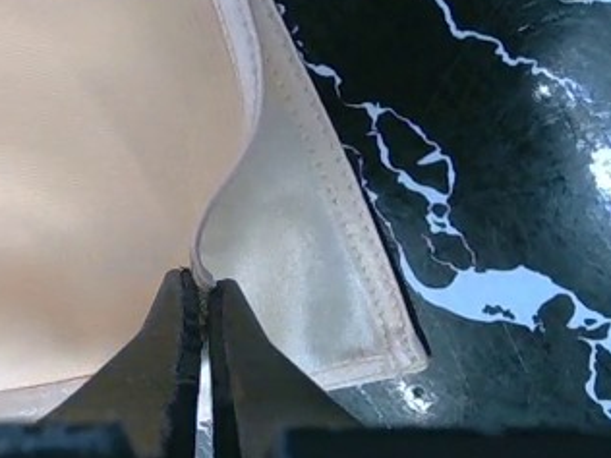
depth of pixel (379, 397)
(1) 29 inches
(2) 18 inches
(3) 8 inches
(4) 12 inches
3
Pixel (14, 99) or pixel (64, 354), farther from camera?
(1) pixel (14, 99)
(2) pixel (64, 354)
2
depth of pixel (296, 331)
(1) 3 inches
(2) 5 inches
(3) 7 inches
3
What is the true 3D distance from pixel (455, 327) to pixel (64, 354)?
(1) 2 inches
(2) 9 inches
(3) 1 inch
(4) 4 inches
4
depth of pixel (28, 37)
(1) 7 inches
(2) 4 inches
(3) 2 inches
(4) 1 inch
1
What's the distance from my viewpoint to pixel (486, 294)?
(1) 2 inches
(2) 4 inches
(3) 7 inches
3
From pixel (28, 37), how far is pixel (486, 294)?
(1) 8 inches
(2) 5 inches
2
